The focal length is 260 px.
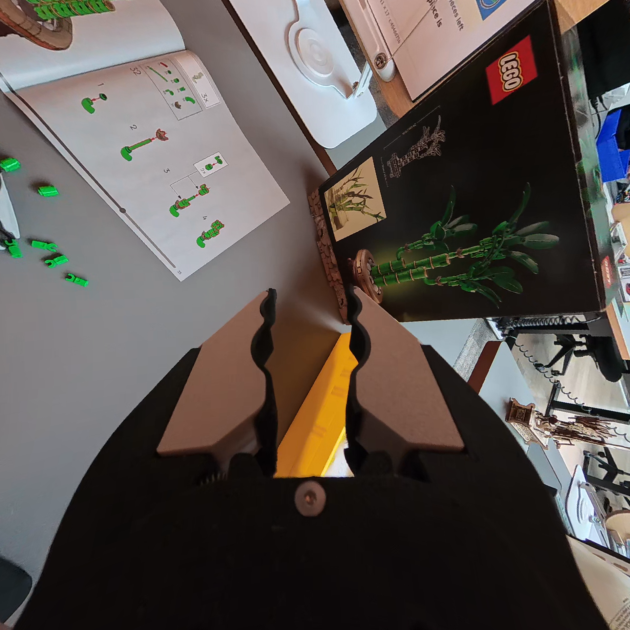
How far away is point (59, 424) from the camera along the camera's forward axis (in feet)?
0.73

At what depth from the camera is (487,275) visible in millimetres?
221

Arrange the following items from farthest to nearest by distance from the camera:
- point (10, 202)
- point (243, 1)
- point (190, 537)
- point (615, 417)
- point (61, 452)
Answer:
point (615, 417) > point (243, 1) > point (61, 452) > point (10, 202) > point (190, 537)

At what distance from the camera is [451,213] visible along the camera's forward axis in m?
0.23

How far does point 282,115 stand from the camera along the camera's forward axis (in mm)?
354

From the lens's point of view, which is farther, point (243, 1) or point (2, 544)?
point (243, 1)

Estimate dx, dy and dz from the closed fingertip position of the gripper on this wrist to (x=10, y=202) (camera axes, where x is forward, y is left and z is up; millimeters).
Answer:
(47, 229, 72)

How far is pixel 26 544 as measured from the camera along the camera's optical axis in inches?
8.17

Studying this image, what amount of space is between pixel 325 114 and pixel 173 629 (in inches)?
19.25

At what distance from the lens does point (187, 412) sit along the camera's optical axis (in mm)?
71

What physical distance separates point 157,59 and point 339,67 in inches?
10.39

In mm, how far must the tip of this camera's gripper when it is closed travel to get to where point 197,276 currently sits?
186

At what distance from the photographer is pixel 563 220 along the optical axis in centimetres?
17.5

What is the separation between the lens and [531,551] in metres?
0.05

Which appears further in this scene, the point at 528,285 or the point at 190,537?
the point at 528,285

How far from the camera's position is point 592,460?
3.22 m

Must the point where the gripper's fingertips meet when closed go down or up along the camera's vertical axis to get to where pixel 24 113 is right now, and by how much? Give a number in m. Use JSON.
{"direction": "up", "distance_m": 0.153}

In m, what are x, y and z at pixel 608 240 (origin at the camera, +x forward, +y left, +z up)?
(0.191, -0.212, 0.054)

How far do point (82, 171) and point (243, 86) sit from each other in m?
0.21

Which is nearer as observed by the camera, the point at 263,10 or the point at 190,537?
the point at 190,537

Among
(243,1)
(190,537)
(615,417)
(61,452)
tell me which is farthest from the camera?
(615,417)

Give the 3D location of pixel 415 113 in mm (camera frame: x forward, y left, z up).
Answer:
(226, -86, 172)

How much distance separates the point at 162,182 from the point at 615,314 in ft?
6.73

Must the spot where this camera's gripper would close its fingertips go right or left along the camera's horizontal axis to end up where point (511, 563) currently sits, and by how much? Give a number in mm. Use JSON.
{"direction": "right", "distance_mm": 33}

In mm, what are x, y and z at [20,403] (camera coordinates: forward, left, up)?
(211, 235, -71)

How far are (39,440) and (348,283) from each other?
13.19 inches

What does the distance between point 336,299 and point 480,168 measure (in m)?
0.23
